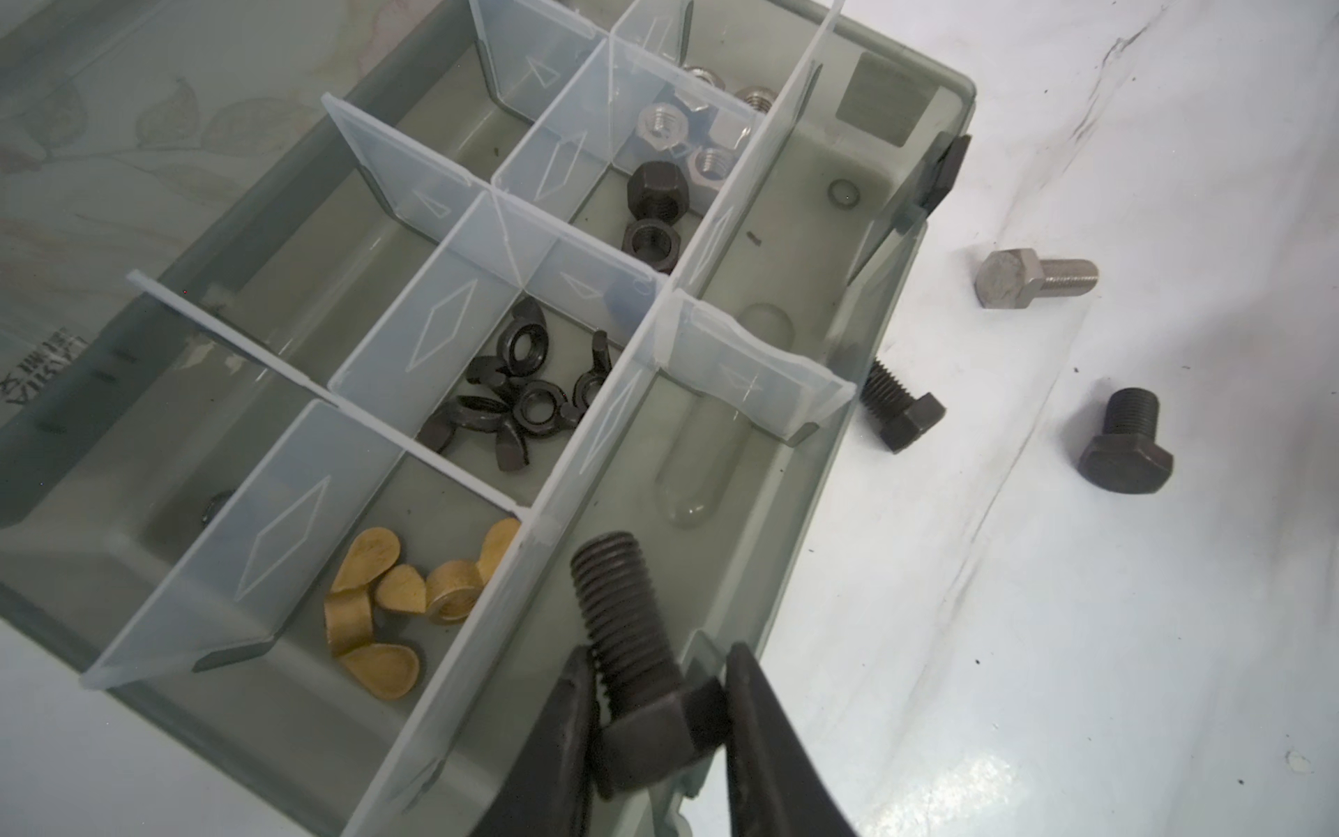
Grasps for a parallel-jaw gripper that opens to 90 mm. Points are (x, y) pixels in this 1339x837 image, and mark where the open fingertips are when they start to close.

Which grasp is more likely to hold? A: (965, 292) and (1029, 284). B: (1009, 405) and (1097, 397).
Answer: A

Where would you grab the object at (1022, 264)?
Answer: [[979, 246], [1010, 332]]

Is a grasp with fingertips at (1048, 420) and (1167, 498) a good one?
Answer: Yes

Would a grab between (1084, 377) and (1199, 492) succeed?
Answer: No

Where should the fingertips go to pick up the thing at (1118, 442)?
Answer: [[1093, 503], [1116, 430]]

